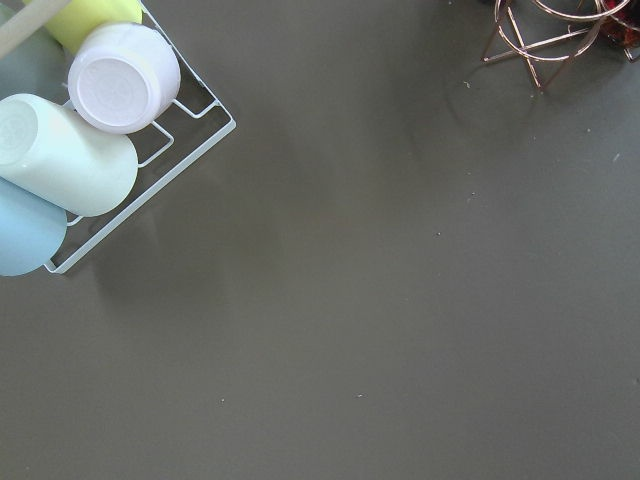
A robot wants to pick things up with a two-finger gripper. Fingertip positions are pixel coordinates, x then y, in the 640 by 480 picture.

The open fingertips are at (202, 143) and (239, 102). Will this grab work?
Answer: No

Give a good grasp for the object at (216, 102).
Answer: [[183, 121], [216, 83]]

